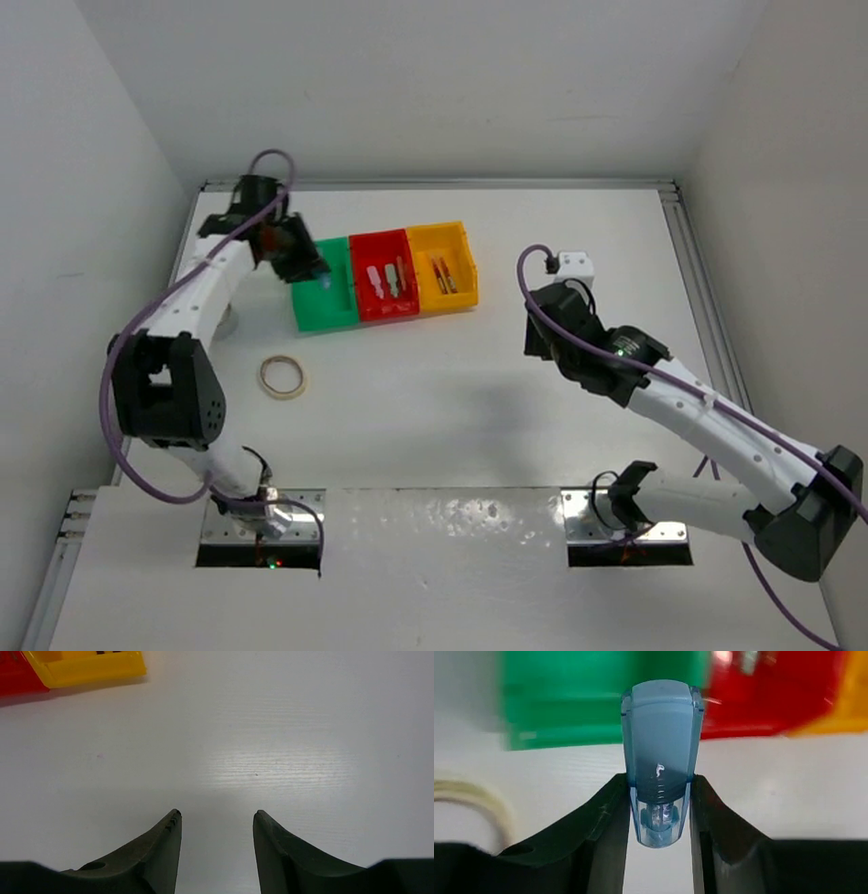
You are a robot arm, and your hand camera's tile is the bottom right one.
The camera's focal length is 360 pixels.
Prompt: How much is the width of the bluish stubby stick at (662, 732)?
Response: Approximately 0.025 m.

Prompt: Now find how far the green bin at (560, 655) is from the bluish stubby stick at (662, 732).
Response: Approximately 0.163 m.

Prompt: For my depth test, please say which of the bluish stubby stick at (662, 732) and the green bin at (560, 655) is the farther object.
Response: The green bin.

